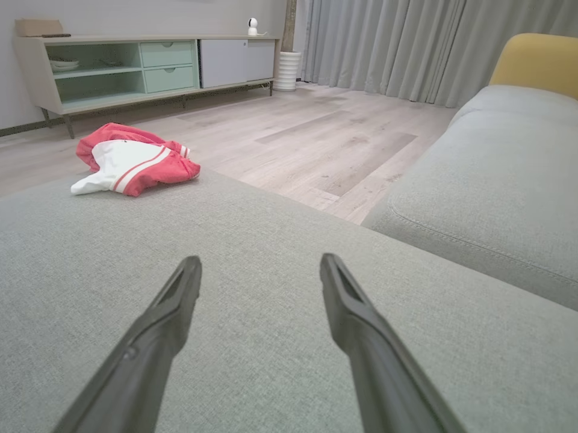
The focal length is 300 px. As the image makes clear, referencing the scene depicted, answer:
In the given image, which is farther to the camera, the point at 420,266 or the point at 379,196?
the point at 379,196

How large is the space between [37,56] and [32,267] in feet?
5.951

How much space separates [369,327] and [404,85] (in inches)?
150.98

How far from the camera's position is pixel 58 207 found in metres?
0.356

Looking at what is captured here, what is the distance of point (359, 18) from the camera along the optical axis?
343.7 cm

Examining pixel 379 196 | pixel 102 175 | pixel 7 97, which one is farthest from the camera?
pixel 7 97

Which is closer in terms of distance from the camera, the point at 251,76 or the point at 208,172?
the point at 208,172

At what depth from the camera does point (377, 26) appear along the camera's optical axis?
11.061 feet

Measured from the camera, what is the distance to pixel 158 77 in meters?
1.950

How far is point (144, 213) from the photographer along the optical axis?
353 millimetres

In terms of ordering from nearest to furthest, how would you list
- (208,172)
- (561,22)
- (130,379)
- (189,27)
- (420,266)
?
1. (130,379)
2. (420,266)
3. (208,172)
4. (189,27)
5. (561,22)

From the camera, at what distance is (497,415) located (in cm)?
18.5

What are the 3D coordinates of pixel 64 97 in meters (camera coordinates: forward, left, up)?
(1.697, 1.359, 0.734)

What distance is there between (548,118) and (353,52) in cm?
281.3

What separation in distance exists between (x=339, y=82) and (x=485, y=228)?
372.3 cm

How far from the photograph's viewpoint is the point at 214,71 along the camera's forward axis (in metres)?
2.314

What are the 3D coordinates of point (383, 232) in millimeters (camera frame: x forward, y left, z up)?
(521, -159, -28)

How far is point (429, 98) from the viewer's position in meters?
3.338

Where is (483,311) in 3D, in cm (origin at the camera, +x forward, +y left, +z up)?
(27.2, -17.2, -8.5)

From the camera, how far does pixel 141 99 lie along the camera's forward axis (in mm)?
1872

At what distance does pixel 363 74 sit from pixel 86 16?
2.819m

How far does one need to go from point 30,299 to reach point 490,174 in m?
0.735

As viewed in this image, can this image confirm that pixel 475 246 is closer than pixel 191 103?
Yes
